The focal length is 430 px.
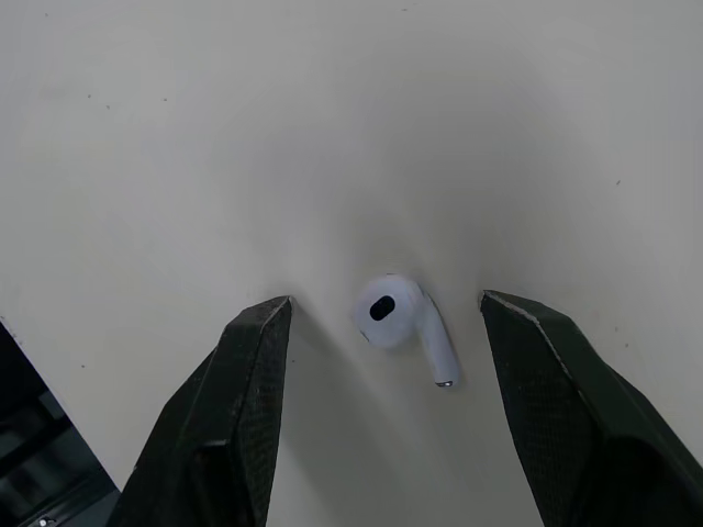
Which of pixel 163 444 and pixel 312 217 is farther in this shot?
pixel 312 217

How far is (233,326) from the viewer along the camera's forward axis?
3.08 inches

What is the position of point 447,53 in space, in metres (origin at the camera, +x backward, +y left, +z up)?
(-0.099, -0.023, 0.050)

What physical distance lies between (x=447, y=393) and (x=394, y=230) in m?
0.042

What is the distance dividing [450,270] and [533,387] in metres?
0.036

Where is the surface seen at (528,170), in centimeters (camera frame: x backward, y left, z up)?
(-10.1, -4.2, 2.3)

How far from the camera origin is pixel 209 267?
105 millimetres

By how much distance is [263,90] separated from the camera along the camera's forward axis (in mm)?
101

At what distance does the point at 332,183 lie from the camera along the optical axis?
0.335ft

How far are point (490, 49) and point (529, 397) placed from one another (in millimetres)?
77

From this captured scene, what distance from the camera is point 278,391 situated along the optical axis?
0.086 meters

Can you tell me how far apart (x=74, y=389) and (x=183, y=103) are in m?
0.078

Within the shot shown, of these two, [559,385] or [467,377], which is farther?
[467,377]

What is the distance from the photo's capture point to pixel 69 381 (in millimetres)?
110

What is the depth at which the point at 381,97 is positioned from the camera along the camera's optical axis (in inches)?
3.95

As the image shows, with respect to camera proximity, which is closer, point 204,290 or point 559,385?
point 559,385

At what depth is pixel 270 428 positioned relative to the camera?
78 millimetres

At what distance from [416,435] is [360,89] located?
0.085 meters

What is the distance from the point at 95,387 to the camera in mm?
110

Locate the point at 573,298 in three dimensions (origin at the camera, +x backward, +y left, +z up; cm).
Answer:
(-10.4, -5.5, -0.8)
